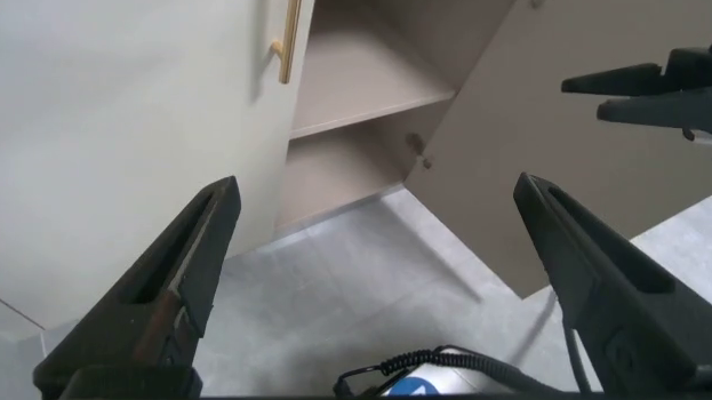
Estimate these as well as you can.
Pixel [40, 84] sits 11 inches from the camera.
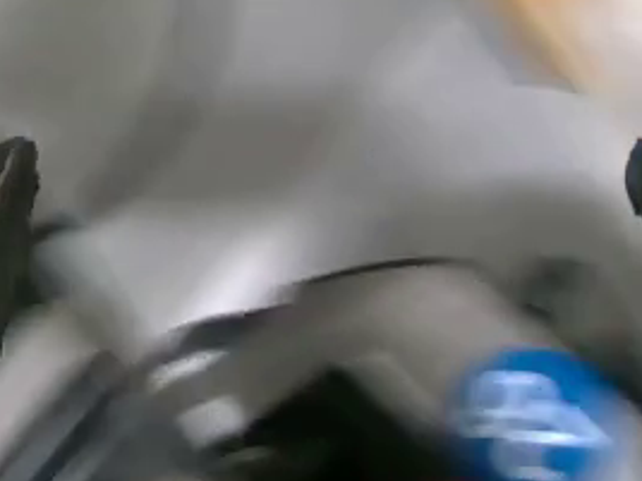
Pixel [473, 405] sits 21 inches from the camera.
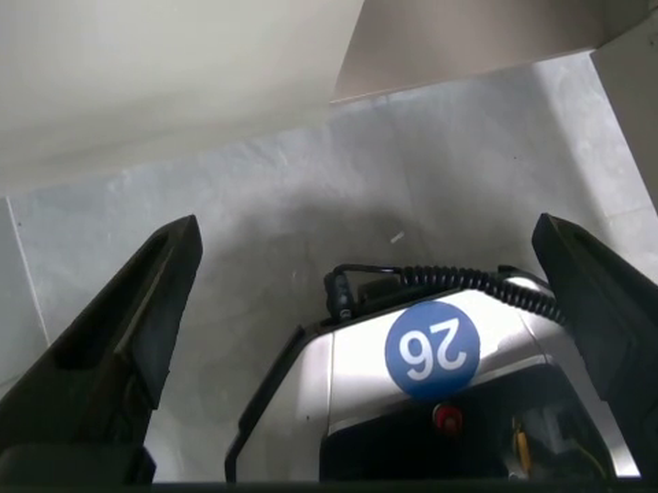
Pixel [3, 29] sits 8 inches from the camera.
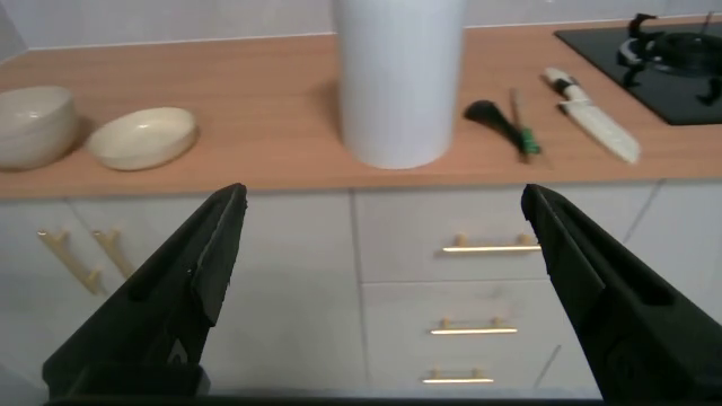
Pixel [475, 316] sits 27 inches from the camera.
